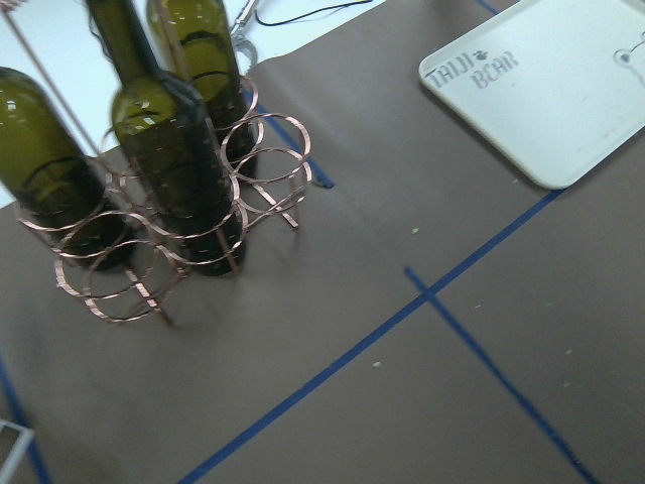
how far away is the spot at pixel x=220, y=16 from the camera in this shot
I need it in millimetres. Approximately 470 millimetres
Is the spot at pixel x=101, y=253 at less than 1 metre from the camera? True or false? True
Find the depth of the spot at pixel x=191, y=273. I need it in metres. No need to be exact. Approximately 0.52 metres
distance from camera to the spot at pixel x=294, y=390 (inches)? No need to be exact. Approximately 19 inches
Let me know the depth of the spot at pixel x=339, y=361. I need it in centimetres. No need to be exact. Approximately 48 centimetres
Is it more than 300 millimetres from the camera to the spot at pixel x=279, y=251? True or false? True
